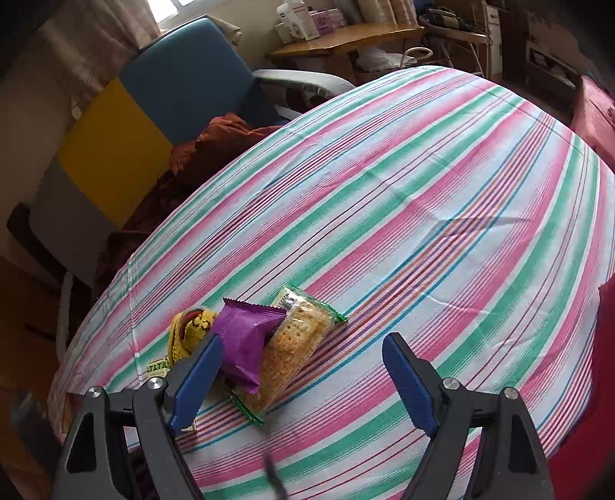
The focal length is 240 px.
Q1. i need the depth for the surface at <158, 280>
(in cm)
A1. 28.2 cm

Q2. So how far away from us is the surface at <200, 165> in this picture? (in cm)
A2. 37.9 cm

Q3. What's the z-distance of the surface at <400, 382> from the camera? (in cm)
A3. 8.8 cm

Q4. The surface at <344, 374>: less than 8.5 cm from camera? (Y/N)
A4. N

Q5. I need to know which of the surface at <369, 349> and the surface at <249, 114> is farther from the camera.
A5. The surface at <249, 114>

Q6. Could you estimate how far the surface at <491, 332> is from the camera? (in cm)
A6. 12.6 cm

Q7. how far between the surface at <369, 349> and the surface at <491, 332>
(in cm)
A7. 9.5 cm

